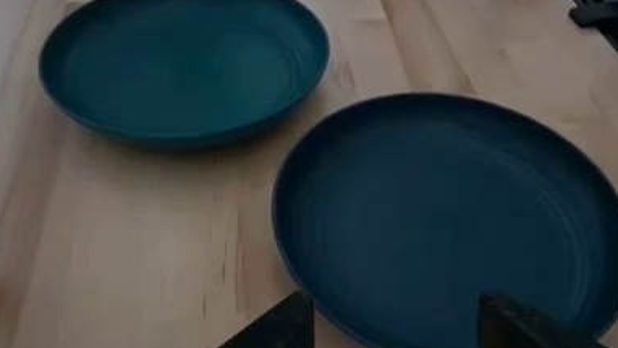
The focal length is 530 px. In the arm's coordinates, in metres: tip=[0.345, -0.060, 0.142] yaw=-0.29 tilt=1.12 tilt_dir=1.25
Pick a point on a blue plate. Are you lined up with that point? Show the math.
Blue plate: at (442, 206)
Spot straight below the gripper: below the image
Error right in the image: about 0.048 m
Error up in the image: about 0.169 m
Image right, in the arm's axes = (cos(yaw), sin(yaw)) = (cos(-0.29), sin(-0.29)) = (0.958, -0.286)
Image up, in the arm's axes = (-sin(yaw), cos(yaw)) = (0.286, 0.958)
Move = error right * image right + error up * image up = 0.048 * (0.958, -0.286) + 0.169 * (0.286, 0.958) = (0.094, 0.148) m
Target = tip + move = (0.345, -0.060) + (0.094, 0.148) = (0.439, 0.088) m
Distance to move = sqrt(0.094^2 + 0.148^2) = 0.175 m
Lined up (within 0.02 m)? 0.175 >= 0.02, so no
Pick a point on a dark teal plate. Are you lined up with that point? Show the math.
Dark teal plate: at (183, 62)
Spot straight below the gripper: below the image
Error right in the image: about -0.136 m
Error up in the image: about 0.303 m
Image right, in the arm's axes = (cos(yaw), sin(yaw)) = (cos(-0.29), sin(-0.29)) = (0.958, -0.286)
Image up, in the arm's axes = (-sin(yaw), cos(yaw)) = (0.286, 0.958)
Move = error right * image right + error up * image up = -0.136 * (0.958, -0.286) + 0.303 * (0.286, 0.958) = (-0.044, 0.329) m
Target = tip + move = (0.345, -0.060) + (-0.044, 0.329) = (0.301, 0.269) m
Distance to move = sqrt((-0.044)^2 + 0.329^2) = 0.332 m
Lined up (within 0.02 m)? 0.332 >= 0.02, so no
